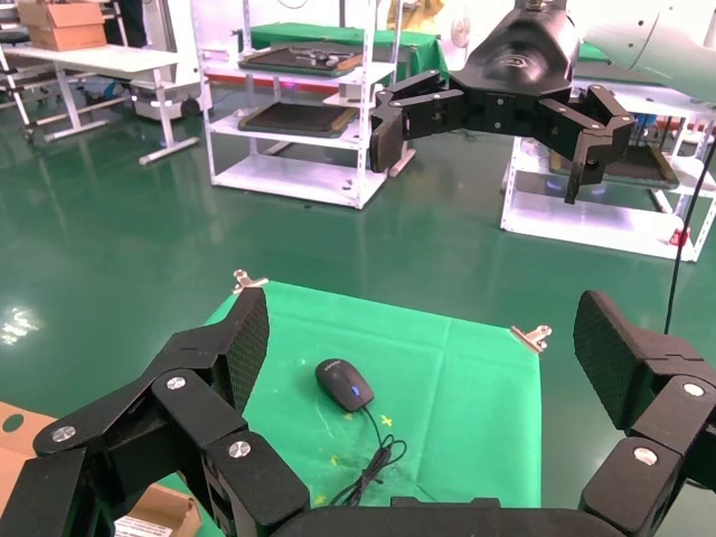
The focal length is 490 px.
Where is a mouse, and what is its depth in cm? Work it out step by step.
Pixel: (342, 383)
Endpoints: (330, 397), (357, 370)
Size in the image = sqrt((357 - 330)**2 + (397 - 370)**2) = 38 px
Physical size ~ 5.8 cm
Depth = focal length * physical size / size in the image = 490 * 5.8 / 38 = 74.8 cm
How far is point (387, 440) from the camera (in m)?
0.709
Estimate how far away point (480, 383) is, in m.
0.813
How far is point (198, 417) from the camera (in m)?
0.095
